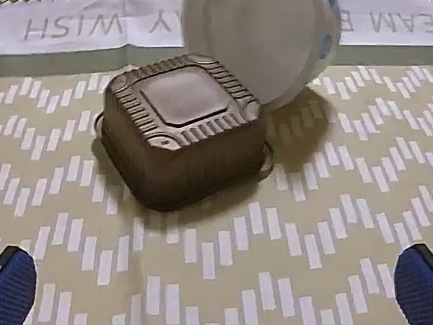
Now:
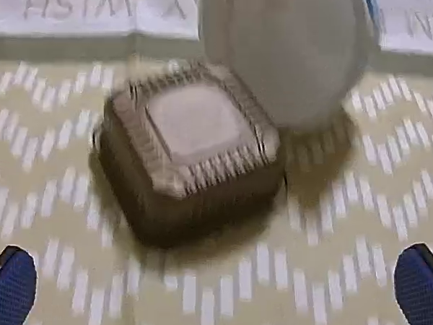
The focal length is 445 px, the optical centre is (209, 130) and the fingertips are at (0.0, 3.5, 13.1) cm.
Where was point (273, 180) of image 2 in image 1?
[258, 148]
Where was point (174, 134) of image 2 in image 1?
[165, 105]
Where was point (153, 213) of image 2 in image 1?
[152, 174]
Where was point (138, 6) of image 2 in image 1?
[127, 24]
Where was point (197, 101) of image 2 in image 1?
[185, 81]
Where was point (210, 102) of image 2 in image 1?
[196, 82]
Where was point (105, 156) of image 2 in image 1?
[106, 138]
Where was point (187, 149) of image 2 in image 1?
[178, 118]
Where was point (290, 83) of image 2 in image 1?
[267, 70]
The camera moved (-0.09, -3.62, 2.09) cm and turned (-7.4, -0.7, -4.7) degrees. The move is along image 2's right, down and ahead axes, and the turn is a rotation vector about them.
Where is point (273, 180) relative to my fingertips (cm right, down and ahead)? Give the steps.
Match in image 1: (258, 148)
Lens distortion: small
With the camera's turn undone = (258, 148) rotated by (7.4, 0.7, 4.7) degrees = (264, 95)
Shift in y = 95 − 180 = -85 px
Pixels from centre = 95 − 130 = -35 px
Depth = (focal length × move down − pixels from centre × move ahead) ÷ shift = (445 × (-3.62) − (-35) × 2.09) ÷ (-85) = (-1610.9 − (-73.15)) ÷ (-85) = -1537.75 ÷ (-85) = 18.1 cm
Right of the camera = (x − centre x) × depth ÷ focal length = (273 − 209) × 18.1 ÷ 445 = 2.6 cm
Down from the camera = (y − centre y) × depth ÷ focal length = (180 − 130) × 18.1 ÷ 445 = 2.0 cm
From the fingertips = (right, down, depth) − fingertips = (2.6, 2.0, 18.1) − (0.0, 3.5, 13.1) = (2.6, -1.5, 5.0) cm
Between the fingers? no
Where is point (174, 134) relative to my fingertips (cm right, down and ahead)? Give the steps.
Match in image 1: (165, 105)
Lens distortion: small
With the camera's turn undone = (165, 105) rotated by (7.4, 0.7, 4.7) degrees = (174, 43)
Shift in y = 43 − 134 = -91 px
Pixels from centre = 43 − 130 = -87 px
Depth = (focal length × move down − pixels from centre × move ahead) ÷ shift = (445 × (-3.62) − (-87) × 2.09) ÷ (-91) = (-1610.9 − (-181.83)) ÷ (-91) = -1429.07 ÷ (-91) = 15.7 cm
Right of the camera = (x − centre x) × depth ÷ focal length = (174 − 209) × 15.7 ÷ 445 = -1.2 cm
Down from the camera = (y − centre y) × depth ÷ focal length = (134 − 130) × 15.7 ÷ 445 = 0.1 cm
From the fingertips = (right, down, depth) − fingertips = (-1.2, 0.1, 15.7) − (0.0, 3.5, 13.1) = (-1.2, -3.4, 2.6) cm
Between the fingers? no
